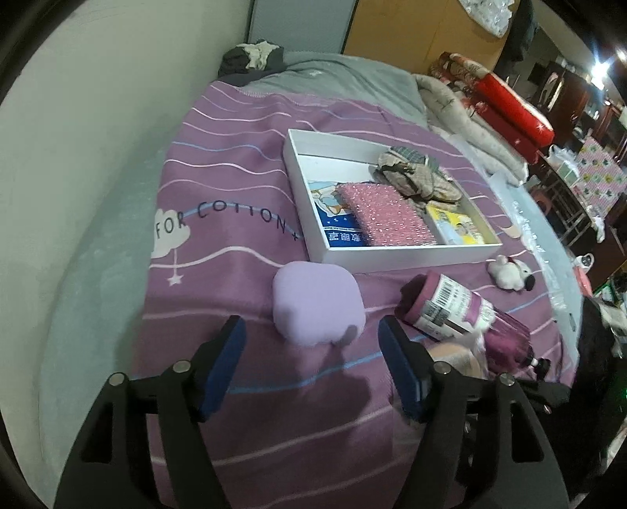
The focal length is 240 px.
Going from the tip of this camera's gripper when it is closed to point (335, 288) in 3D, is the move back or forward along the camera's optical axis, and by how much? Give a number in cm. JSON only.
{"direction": "forward", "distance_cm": 3.0}

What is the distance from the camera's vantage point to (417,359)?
0.079 meters

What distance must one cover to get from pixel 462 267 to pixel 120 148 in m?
0.519

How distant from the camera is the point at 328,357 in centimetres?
15.3

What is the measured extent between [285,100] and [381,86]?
51.4 centimetres

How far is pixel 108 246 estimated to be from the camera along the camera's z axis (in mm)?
170

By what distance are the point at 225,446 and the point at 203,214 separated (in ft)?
0.516

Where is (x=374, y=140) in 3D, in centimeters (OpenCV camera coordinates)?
(10.4, -19.2, 34.7)

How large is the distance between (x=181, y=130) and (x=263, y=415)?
0.988 feet

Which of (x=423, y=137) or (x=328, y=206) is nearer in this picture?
(x=328, y=206)

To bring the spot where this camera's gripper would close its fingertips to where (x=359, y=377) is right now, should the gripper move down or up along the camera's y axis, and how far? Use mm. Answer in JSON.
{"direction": "down", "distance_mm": 49}

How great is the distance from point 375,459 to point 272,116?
1.279ft

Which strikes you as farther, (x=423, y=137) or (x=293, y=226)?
(x=423, y=137)

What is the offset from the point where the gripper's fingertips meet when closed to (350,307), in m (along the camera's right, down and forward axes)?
(0.027, -0.002, 0.026)

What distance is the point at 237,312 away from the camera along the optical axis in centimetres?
13.6

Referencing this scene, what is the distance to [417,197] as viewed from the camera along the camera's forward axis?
0.265 metres

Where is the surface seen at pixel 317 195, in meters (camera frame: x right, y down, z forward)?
(0.008, -0.068, 0.253)

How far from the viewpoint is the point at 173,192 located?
0.581ft

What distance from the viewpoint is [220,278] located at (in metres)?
0.142

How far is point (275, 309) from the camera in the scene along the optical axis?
0.146m

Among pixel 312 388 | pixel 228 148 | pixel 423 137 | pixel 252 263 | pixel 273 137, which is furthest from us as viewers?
pixel 423 137

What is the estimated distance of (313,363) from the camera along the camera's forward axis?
14.5cm

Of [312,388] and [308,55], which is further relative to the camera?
[308,55]

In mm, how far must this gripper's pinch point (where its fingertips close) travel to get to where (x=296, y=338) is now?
18

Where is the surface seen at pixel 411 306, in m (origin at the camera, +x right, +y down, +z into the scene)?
(0.092, 0.043, 0.203)

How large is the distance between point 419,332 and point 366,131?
12.67 inches

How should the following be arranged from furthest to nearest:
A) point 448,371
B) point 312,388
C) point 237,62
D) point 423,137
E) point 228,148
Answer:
1. point 237,62
2. point 423,137
3. point 228,148
4. point 312,388
5. point 448,371
